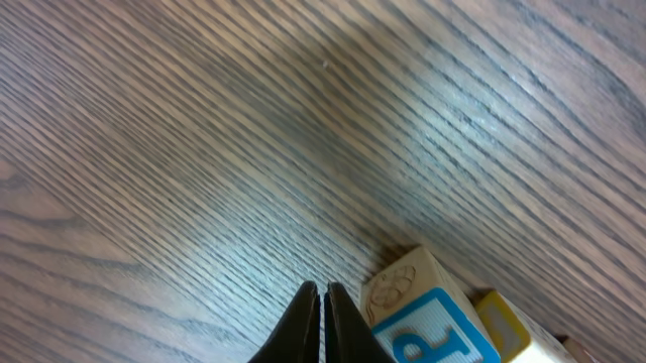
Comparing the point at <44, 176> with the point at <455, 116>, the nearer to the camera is the point at <455, 116>.
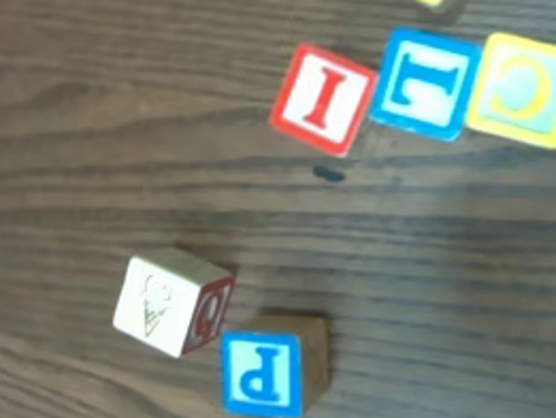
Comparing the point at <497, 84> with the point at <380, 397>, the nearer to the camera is the point at <497, 84>.
